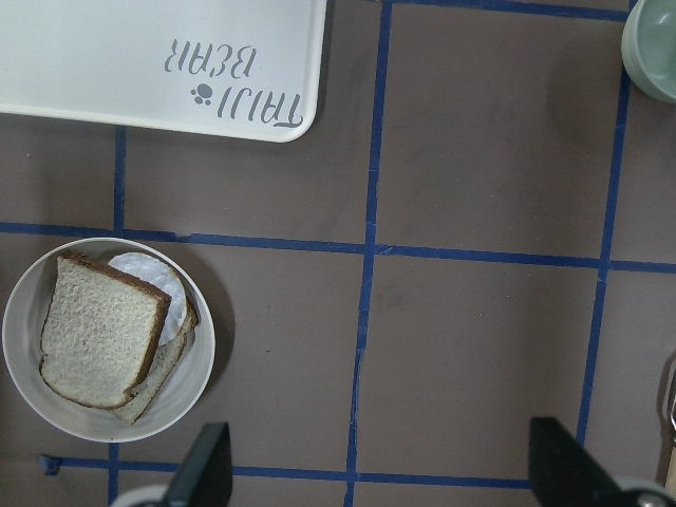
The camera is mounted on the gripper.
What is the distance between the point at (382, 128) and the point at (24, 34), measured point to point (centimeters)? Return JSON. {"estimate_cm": 34.4}
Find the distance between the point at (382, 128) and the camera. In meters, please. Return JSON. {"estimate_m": 0.471}
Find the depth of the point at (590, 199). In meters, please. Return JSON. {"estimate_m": 0.483}
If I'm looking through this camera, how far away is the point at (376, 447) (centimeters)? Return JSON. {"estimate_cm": 50.7}
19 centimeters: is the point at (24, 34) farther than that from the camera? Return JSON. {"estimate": true}
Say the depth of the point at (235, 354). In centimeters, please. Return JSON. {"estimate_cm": 49.4}
